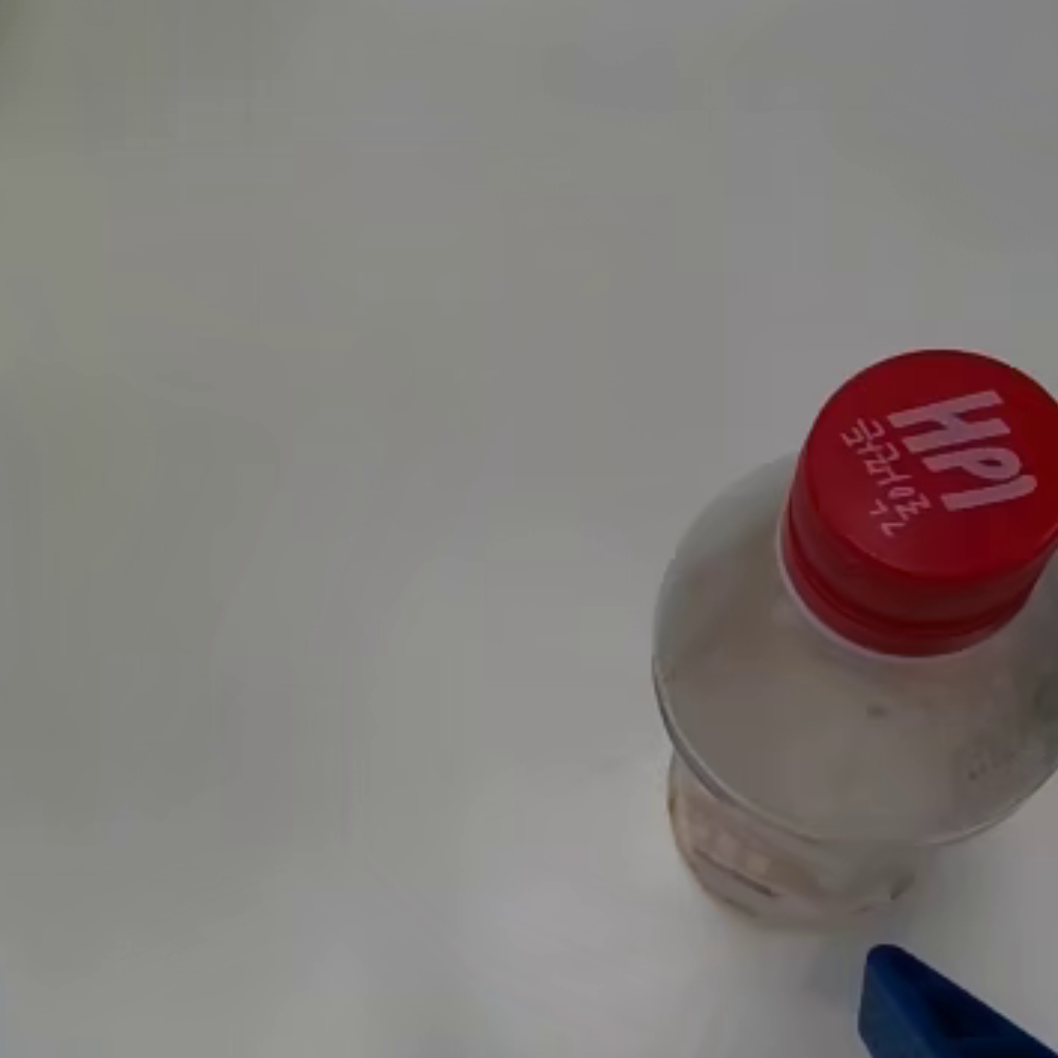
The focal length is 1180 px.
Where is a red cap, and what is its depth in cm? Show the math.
Pixel: (936, 497)
Opposite edges: (856, 645), (997, 362)
Apparent span = sqrt((997 - 856)^2 + (645 - 362)^2) = 316 px
Actual span ≈ 3.6 cm
Depth = focal length * actual span / apparent span = 1180 * 3.6 / 316 = 13.4 cm
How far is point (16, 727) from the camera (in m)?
0.388
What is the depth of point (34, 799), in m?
0.379
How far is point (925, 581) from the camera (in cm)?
12.7
